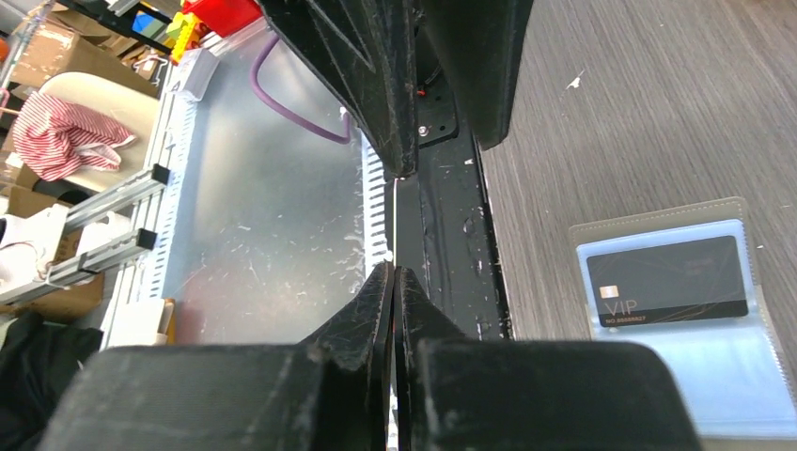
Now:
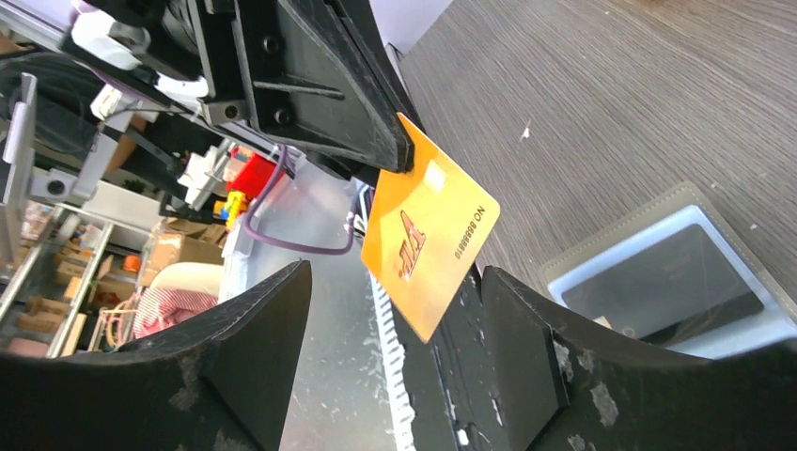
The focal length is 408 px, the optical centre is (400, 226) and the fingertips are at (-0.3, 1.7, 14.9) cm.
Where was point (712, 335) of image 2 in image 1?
[696, 324]
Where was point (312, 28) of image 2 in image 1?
out of view
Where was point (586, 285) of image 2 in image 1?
[612, 257]
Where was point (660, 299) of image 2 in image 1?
[670, 285]
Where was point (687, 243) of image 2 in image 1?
[716, 249]
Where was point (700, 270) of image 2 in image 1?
[715, 273]
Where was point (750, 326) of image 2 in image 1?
[728, 325]
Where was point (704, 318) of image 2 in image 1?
[697, 310]
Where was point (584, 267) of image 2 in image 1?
[616, 241]
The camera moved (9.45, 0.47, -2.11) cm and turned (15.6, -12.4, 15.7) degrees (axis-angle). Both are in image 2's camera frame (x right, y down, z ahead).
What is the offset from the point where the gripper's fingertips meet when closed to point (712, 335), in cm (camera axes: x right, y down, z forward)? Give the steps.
Match in image 1: (696, 324)
Lens distortion: small
Corrected for the turn = (696, 324) rotated by (-15.6, 12.4, -15.7) degrees = (939, 359)
Disparity in x = 939 - 712 = 227 px
Pixels from centre = 939 - 400 = 539 px
Depth = (focal length × move right - pixels from centre × move ahead) / disparity = (408 × 9.45 - 539 × (-2.11)) / 227 = (3855.6 - (-1137.29)) / 227 = 4992.89 / 227 = 22.0 cm
Right of the camera ≈ 17.1 cm
Down from the camera ≈ 6.0 cm
From the fingertips = (right, down, depth) - fingertips = (17.1, 6.0, 22.0) - (-0.3, 1.7, 14.9) = (17.4, 4.3, 7.1) cm
If I closed now, would that point be between the fingertips? no
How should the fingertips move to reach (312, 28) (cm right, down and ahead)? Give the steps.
Match in image 1: out of view, so can't triangulate
Depth ≈ 14.4 cm
Right of the camera = (x - centre x) × depth / focal length = (312 - 400) × 14.4 / 408 = -3.1 cm
Down from the camera = (y - centre y) × depth / focal length = (28 - 226) × 14.4 / 408 = -7.0 cm
From the fingertips = (right, down, depth) - fingertips = (-3.1, -7.0, 14.4) - (-0.3, 1.7, 14.9) = (-2.8, -8.7, -0.5) cm
If I closed now, would that point be between the fingertips? no
